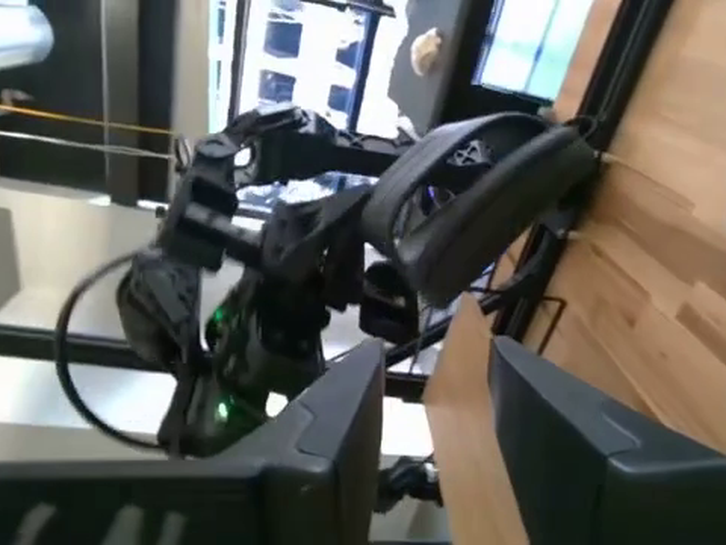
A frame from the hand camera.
The camera's distance to the spot at (321, 29) comes out to 301 centimeters.
Measured from the camera, the spot at (443, 44) is 88 centimeters away.
The difference in camera distance, the spot at (35, 106) minus the spot at (251, 356), is 258 centimeters.
The estimated distance from the spot at (21, 279) to the spot at (443, 44) is 346 centimeters.
The estimated depth of the spot at (330, 167) from the camera is 55 centimeters.
From the spot at (321, 29) to the spot at (35, 106) it is 170 centimeters.
